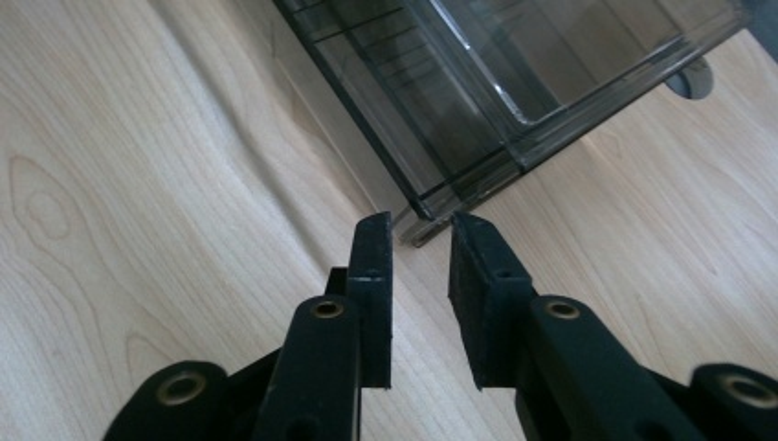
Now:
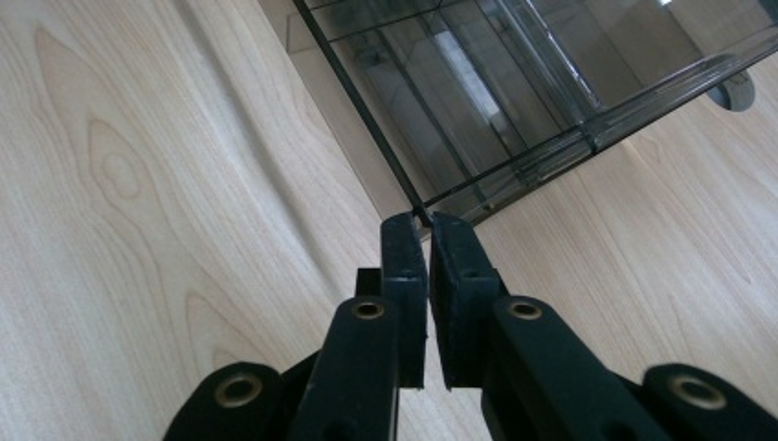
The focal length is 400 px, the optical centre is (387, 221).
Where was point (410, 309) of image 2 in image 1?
on the gripper
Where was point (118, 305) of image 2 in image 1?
[50, 355]
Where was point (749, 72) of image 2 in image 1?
[707, 58]
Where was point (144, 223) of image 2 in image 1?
[76, 264]
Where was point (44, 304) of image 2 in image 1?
out of view
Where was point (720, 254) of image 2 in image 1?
[685, 247]
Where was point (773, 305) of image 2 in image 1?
[740, 295]
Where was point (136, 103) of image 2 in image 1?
[62, 136]
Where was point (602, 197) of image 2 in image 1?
[563, 198]
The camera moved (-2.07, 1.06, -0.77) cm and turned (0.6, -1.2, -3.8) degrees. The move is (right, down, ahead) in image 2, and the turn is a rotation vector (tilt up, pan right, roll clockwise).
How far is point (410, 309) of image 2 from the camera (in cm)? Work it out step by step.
In image 1: it moves with the camera, so can't triangulate
Depth by eye ≈ 8.0 cm
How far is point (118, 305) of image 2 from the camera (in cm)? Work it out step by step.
In image 1: (50, 355)
Lens distortion: small
With the camera's turn undone = (50, 355) rotated by (-0.6, 1.2, 3.8) degrees = (55, 335)
Disparity in x = 55 − 118 = -63 px
Pixels from centre = 55 − 387 = -332 px
Depth = (focal length × move right − pixels from centre × move ahead) / disparity = (400 × (-2.07) − (-332) × (-0.77)) / (-63) = (-828 − 255.64) / (-63) = -1083.64 / (-63) = 17.2 cm
